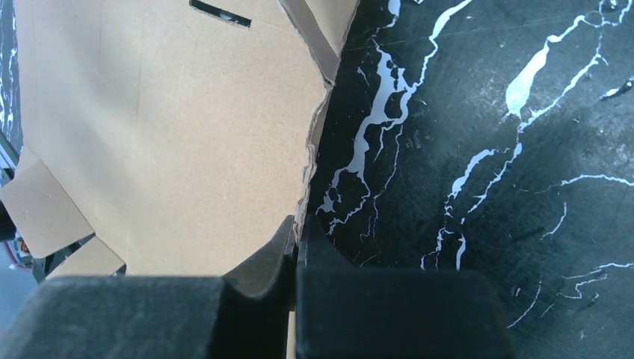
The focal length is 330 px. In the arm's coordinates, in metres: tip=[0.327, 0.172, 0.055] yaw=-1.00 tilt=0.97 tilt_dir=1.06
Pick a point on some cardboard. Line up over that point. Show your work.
Cardboard: at (175, 87)
Spot straight below the gripper: (342, 210)
Offset right in the image ≈ -0.132 m
Offset up in the image ≈ 0.083 m
Image right, in the arm's axes = (cos(yaw), sin(yaw)) = (cos(-1.00), sin(-1.00)) = (0.540, -0.841)
Image up, in the arm's axes = (-sin(yaw), cos(yaw)) = (0.841, 0.540)
Move = offset right × image right + offset up × image up = -0.132 × (0.540, -0.841) + 0.083 × (0.841, 0.540) = (-0.001, 0.156) m
Goal = tip + move = (0.327, 0.172) + (-0.001, 0.156) = (0.326, 0.328) m
Length of the move = √((-0.001)² + 0.156²) = 0.156 m
Lined up already (within 0.02 m)? 0.156 ≥ 0.02, so no
